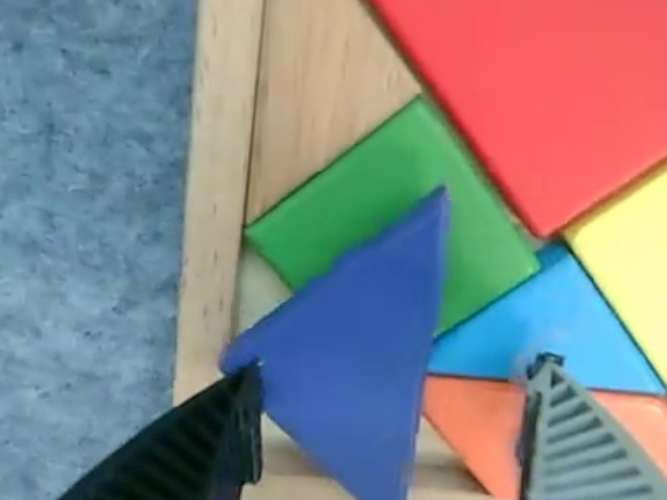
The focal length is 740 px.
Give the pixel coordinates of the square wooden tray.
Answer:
(223, 128)

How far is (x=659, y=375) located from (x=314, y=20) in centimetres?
8.4

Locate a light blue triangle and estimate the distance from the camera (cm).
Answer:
[568, 334], 12.7 cm

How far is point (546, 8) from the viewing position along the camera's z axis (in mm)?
109

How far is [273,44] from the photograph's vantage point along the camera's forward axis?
0.110 meters

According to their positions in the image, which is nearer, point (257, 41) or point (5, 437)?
point (257, 41)

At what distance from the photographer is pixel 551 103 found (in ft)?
0.371

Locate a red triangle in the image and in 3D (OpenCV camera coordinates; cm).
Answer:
(568, 31), at (3.4, -3.1, 11.0)

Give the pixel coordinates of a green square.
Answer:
(355, 211)

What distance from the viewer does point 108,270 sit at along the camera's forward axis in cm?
13.1

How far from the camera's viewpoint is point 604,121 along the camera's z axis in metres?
0.114

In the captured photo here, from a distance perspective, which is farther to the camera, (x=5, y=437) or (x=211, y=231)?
(x=5, y=437)

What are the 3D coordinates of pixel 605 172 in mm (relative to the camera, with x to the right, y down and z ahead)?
(42, -12, 117)

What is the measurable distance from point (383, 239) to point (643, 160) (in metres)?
0.044

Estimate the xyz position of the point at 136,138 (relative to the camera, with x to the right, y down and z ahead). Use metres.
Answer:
(-0.033, -0.019, 0.123)

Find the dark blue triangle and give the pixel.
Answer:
[355, 366]

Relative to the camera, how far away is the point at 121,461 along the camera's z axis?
9.8 cm

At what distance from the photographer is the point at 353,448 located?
122 mm

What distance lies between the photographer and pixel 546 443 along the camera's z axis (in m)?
0.100

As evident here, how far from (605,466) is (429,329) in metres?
0.030
